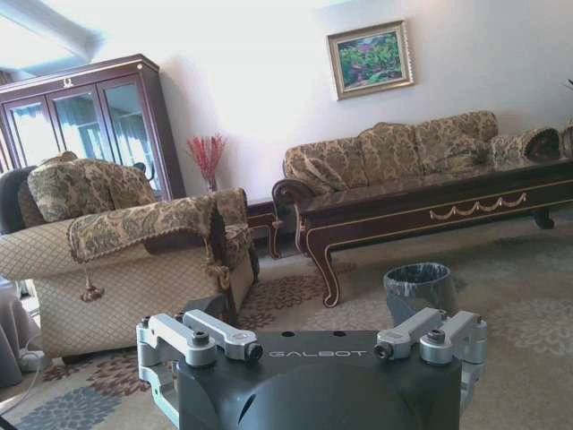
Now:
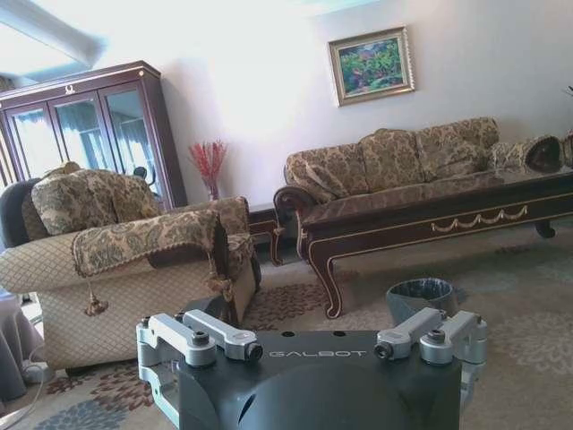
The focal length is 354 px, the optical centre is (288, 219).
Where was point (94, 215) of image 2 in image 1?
[91, 202]
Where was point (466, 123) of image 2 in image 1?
[465, 116]
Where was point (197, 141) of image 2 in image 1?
[196, 135]
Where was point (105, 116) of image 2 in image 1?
[103, 110]
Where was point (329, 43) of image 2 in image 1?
[328, 37]
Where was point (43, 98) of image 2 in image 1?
[41, 91]
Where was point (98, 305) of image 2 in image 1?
[94, 291]
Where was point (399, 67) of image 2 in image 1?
[398, 61]
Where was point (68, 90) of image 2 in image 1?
[66, 84]
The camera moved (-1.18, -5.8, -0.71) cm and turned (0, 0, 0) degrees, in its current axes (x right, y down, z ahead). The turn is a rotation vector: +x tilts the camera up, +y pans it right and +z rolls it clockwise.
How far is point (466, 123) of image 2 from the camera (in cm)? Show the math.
Same point in image 1: (465, 116)
Lens distortion: small
With the camera's turn undone = (465, 116) rotated by (0, 0, 0) degrees = (465, 116)
Shift in y = 116 − 123 = -7 px, too small to triangulate
Depth ≈ 333.3 cm
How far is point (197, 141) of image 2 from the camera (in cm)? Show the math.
Same point in image 1: (196, 135)
Lens distortion: small
With the camera's turn undone = (196, 135) rotated by (0, 0, 0) degrees = (196, 135)
Shift in y = 135 − 141 = -6 px, too small to triangulate
Depth ≈ 375.0 cm
